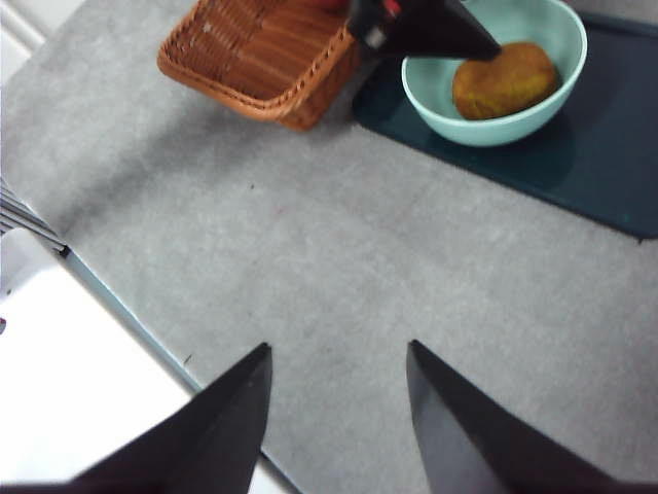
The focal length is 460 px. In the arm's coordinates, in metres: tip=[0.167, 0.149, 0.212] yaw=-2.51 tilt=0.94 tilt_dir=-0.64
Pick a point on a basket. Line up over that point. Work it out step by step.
Basket: pixel (258, 53)
Where the gripper would land: (455, 442)
Offset right in the picture ~ -0.151 m
Offset up in the picture ~ 0.372 m
Picture right, in the arm's axes = (cos(yaw), sin(yaw)) = (cos(-2.51), sin(-2.51)) = (-0.807, -0.590)
Picture up, in the arm's axes = (-sin(yaw), cos(yaw)) = (0.590, -0.807)
Move = offset right * picture right + offset up * picture up = -0.151 * (-0.807, -0.590) + 0.372 * (0.590, -0.807) = (0.341, -0.211) m
Goal = tip + move = (0.167, 0.149) + (0.341, -0.211) = (0.508, -0.062) m
Length of the move = sqrt(0.341**2 + (-0.211)**2) = 0.401 m
Lined up before the move (within 0.02 m)? 0.401 >= 0.02, so no
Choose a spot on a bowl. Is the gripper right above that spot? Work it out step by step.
Bowl: pixel (443, 87)
Where the gripper would land: (455, 442)
Offset right in the picture ~ 0.026 m, after correcting for the viewing angle (in raw pixels, the point is left of the landing spot)
Offset up in the picture ~ 0.254 m
Picture right, in the arm's axes = (cos(yaw), sin(yaw)) = (cos(-2.51), sin(-2.51)) = (-0.807, -0.590)
Picture up, in the arm's axes = (-sin(yaw), cos(yaw)) = (0.590, -0.807)
Move = offset right * picture right + offset up * picture up = 0.026 * (-0.807, -0.590) + 0.254 * (0.590, -0.807) = (0.129, -0.220) m
Goal = tip + move = (0.167, 0.149) + (0.129, -0.220) = (0.296, -0.071) m
Length of the move = sqrt(0.129**2 + (-0.220)**2) = 0.255 m
Lined up (within 0.02 m)? 0.255 >= 0.02, so no
